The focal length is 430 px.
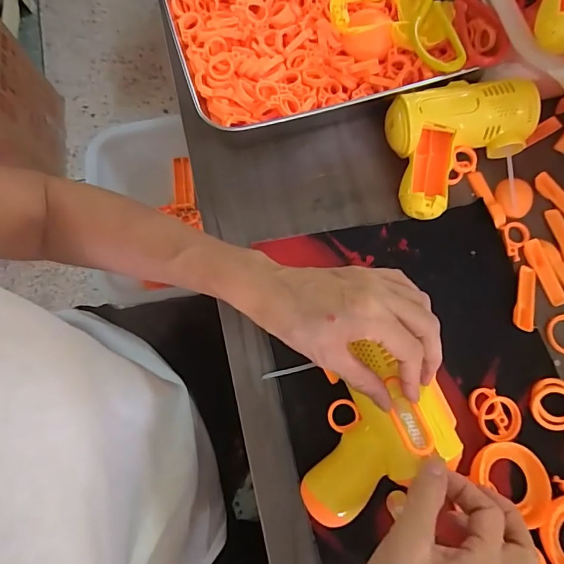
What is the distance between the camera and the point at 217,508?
1.390 feet

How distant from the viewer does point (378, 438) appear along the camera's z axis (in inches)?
12.59

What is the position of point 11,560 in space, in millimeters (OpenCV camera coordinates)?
(-115, 118, 193)

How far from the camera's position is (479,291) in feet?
1.264

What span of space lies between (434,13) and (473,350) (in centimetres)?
33.6

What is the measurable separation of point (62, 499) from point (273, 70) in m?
0.382

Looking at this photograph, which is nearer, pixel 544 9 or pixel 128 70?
pixel 544 9

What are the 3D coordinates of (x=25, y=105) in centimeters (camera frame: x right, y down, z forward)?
(-63.9, -44.3, 106.4)

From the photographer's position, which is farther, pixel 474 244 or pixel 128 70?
pixel 128 70

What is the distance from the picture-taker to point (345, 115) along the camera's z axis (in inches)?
16.75

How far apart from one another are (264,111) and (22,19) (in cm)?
154.8

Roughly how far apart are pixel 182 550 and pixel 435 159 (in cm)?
41.0

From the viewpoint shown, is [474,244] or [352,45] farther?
[352,45]

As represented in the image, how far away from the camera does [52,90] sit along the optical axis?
124.9 cm

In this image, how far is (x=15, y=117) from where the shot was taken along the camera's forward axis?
1.034m

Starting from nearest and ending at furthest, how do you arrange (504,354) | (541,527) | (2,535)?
(2,535) < (541,527) < (504,354)

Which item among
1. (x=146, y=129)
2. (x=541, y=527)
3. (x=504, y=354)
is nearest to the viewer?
(x=541, y=527)

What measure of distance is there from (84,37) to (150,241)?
149.2 cm

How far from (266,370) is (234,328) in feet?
0.149

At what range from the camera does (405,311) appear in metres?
0.280

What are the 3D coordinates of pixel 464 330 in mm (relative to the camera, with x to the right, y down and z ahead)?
(162, 42, 379)

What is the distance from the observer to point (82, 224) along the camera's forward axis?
320 mm

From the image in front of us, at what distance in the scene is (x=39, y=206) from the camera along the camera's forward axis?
1.029 feet
